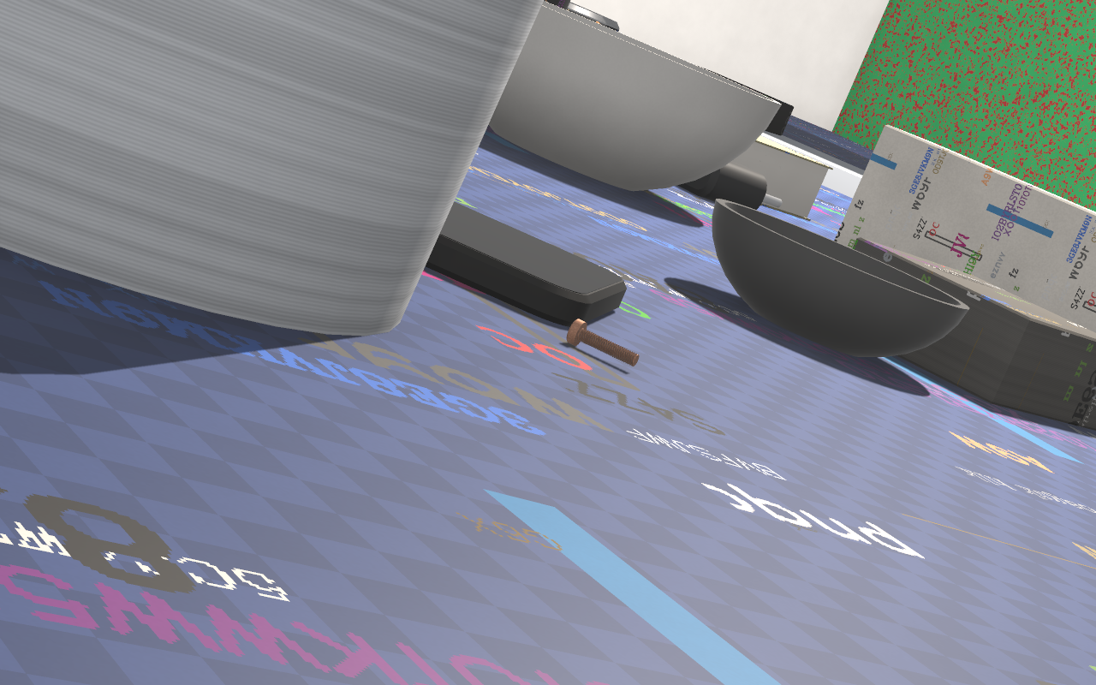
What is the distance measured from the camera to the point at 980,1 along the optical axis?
383.8 centimetres

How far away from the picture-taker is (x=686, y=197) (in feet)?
3.612

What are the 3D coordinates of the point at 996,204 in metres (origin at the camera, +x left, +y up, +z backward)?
(-0.169, 0.052, -0.900)

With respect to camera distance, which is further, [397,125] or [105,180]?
[397,125]

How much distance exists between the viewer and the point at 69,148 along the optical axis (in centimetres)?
37.2

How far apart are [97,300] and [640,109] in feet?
1.949

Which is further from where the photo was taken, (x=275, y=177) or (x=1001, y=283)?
(x=1001, y=283)

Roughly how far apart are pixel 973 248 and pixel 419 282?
0.431 metres

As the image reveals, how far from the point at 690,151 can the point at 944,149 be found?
11.0 centimetres

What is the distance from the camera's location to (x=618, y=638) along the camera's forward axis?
0.981 ft

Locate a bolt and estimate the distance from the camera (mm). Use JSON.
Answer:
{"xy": [598, 343], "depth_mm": 516}

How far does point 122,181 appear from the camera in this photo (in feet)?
1.233

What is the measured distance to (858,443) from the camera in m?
0.554

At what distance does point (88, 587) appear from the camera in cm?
23.5

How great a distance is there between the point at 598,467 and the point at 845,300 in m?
0.316

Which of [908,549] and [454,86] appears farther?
[908,549]

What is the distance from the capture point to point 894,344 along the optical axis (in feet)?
2.358

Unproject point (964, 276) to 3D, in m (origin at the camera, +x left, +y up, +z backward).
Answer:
(-0.146, 0.023, -0.836)
